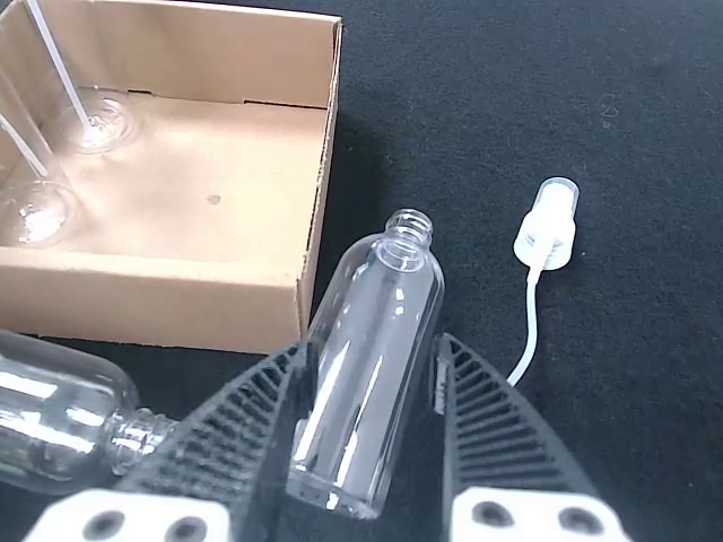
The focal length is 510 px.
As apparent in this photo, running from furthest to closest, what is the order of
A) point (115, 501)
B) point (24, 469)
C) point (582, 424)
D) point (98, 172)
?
point (98, 172)
point (582, 424)
point (24, 469)
point (115, 501)

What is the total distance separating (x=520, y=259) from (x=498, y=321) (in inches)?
1.34

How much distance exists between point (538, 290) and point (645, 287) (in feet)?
0.155

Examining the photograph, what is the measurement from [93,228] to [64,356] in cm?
9.4

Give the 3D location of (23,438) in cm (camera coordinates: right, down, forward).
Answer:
(-9.0, 4.7, 13.9)

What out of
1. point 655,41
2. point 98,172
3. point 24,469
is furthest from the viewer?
point 655,41

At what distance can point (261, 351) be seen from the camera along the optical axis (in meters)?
0.195

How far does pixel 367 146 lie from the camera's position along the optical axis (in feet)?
0.879

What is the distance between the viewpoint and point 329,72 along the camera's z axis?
254mm

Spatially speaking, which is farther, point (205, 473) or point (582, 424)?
point (582, 424)

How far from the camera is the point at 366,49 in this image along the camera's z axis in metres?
0.317

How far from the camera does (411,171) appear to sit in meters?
0.258

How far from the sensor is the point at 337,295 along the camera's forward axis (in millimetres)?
179

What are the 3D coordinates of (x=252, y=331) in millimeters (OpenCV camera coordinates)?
(-36, 23, 178)

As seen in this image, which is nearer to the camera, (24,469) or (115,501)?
(115,501)

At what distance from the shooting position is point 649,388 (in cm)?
19.6

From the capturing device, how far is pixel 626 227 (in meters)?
0.242

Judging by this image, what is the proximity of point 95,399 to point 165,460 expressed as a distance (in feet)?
0.209

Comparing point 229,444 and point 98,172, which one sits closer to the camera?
point 229,444

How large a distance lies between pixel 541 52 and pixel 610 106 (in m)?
0.059

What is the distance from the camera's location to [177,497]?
85 mm

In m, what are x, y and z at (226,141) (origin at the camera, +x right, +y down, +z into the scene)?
(-0.065, -0.063, 0.260)

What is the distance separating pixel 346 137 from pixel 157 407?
6.35 inches
